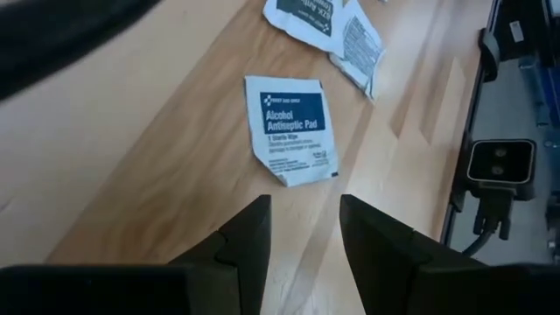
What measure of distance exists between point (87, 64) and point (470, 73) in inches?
13.33

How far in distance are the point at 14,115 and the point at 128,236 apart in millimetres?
45

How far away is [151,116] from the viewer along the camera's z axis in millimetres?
96

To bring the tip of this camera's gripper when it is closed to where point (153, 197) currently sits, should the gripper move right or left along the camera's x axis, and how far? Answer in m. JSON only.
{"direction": "left", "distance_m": 0.053}

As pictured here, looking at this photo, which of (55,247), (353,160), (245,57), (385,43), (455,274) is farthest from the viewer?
(385,43)

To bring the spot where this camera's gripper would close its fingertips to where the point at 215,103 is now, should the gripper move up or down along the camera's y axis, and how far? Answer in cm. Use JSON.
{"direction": "up", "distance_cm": 4.1}

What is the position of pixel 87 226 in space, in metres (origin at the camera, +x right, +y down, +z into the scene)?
(-0.058, 0.020, 0.083)

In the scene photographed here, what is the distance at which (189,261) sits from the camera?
59 millimetres

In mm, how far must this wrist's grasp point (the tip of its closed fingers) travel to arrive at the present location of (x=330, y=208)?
44

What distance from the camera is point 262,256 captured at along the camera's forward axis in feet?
0.27

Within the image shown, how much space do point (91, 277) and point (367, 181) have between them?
15.7cm

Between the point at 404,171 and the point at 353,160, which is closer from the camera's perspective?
the point at 353,160

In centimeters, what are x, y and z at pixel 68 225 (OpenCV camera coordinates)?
(-6.1, 1.9, 8.1)

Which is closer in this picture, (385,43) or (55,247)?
(55,247)

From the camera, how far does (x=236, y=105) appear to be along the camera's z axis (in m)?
0.12

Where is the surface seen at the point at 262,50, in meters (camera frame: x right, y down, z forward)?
(-0.009, -0.049, 0.126)

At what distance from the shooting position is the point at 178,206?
3.94 inches

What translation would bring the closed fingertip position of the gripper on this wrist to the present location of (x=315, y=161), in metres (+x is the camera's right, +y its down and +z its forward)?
(0.007, -0.018, 0.034)

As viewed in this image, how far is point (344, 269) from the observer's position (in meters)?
0.15

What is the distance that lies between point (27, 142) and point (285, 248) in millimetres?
100

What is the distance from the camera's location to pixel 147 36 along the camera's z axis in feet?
0.31

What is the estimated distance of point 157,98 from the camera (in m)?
0.10

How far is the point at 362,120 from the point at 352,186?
4.1 cm

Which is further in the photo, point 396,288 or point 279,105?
point 279,105

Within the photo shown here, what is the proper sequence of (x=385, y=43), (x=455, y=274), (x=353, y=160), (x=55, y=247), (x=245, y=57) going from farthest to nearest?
(x=385, y=43) → (x=353, y=160) → (x=245, y=57) → (x=55, y=247) → (x=455, y=274)

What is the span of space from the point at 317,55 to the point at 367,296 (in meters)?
0.12

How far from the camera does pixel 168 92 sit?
0.327ft
